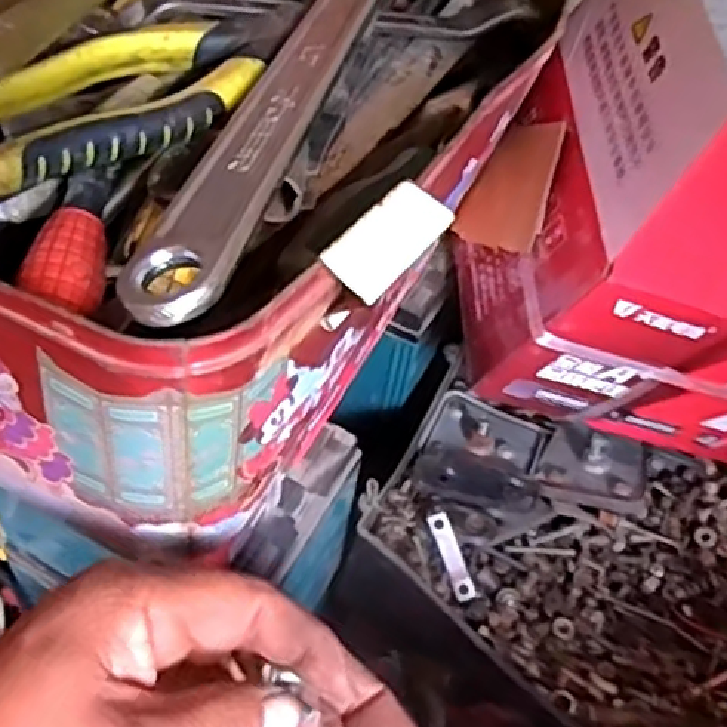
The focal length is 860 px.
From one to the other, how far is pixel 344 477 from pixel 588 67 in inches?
10.97

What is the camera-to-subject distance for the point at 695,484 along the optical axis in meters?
0.630

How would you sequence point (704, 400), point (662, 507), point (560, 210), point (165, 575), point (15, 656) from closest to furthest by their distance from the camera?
point (15, 656)
point (165, 575)
point (560, 210)
point (704, 400)
point (662, 507)

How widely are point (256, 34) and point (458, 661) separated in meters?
0.512

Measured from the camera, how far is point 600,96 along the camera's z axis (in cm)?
48.9

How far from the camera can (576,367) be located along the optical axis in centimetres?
51.7

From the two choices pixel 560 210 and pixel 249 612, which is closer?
pixel 249 612

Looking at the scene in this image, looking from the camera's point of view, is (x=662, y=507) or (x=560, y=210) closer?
(x=560, y=210)

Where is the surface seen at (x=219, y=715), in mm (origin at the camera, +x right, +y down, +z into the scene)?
(-45, 108, 266)

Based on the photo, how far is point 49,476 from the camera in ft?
0.974

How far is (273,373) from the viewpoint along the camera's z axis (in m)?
0.270

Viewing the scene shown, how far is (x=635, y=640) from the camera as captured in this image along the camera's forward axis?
0.608 metres

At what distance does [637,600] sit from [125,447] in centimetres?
44.8

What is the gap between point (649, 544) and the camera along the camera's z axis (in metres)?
0.620

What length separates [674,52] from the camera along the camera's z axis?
17.05 inches

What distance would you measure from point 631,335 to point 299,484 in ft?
0.659

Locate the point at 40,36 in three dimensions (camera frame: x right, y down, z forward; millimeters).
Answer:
(-106, -107, 269)

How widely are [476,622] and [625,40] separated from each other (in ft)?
1.193

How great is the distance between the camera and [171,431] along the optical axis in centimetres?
25.8

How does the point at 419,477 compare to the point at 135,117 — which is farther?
the point at 419,477

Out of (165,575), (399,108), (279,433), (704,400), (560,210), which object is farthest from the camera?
(704,400)

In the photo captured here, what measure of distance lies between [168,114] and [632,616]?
1.569 ft

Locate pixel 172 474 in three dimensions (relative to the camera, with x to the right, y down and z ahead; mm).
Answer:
(-63, 36, 276)
